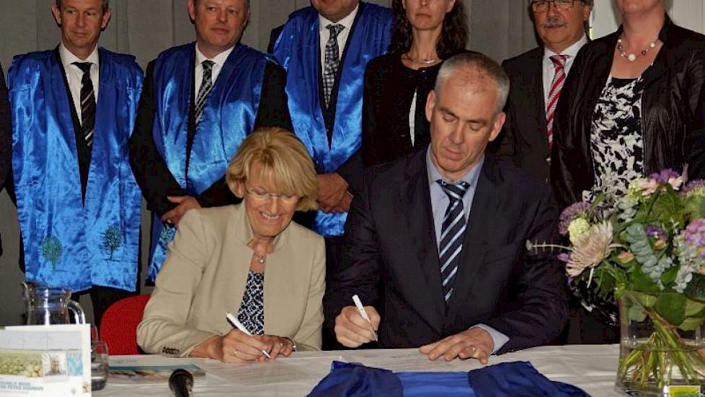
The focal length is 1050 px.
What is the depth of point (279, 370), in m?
2.65
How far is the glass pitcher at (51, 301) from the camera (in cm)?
223.6
